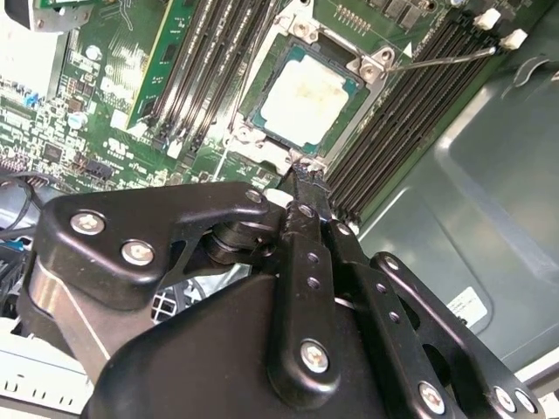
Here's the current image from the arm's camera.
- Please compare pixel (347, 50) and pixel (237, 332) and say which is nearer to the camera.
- Pixel (237, 332).
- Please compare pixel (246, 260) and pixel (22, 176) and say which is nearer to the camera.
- Pixel (246, 260).
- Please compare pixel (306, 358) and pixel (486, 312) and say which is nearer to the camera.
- Pixel (306, 358).
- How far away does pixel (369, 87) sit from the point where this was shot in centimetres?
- 20.9 centimetres.
